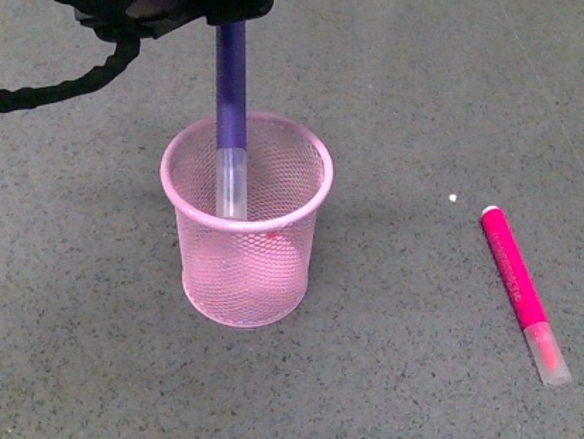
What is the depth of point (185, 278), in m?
0.358
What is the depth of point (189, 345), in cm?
33.2
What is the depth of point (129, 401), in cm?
31.0
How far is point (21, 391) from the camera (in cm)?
31.5
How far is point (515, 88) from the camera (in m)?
0.507
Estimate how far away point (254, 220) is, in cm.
27.3
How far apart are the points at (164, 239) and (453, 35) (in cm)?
38.8
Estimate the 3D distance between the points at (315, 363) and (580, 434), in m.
0.148
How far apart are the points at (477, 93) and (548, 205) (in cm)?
13.9
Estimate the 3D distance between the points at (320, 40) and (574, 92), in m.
0.240
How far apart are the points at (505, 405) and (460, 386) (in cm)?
2.6
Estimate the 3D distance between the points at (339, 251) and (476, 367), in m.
0.112
